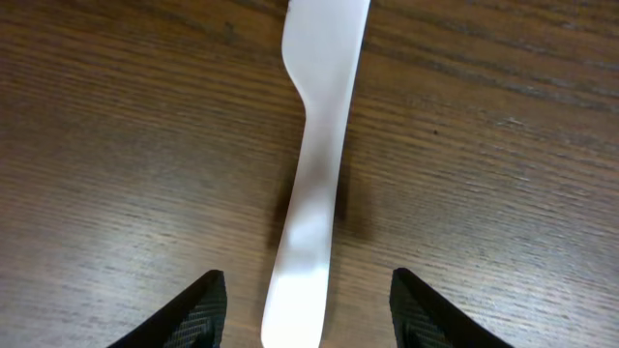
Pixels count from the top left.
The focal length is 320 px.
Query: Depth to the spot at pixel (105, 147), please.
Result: 4.2 in
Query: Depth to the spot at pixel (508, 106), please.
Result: 3.7 in
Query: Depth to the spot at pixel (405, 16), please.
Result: 3.5 in
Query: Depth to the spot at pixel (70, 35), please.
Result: 3.8 in
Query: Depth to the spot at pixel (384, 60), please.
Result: 3.7 in
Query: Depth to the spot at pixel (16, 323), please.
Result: 5.1 in
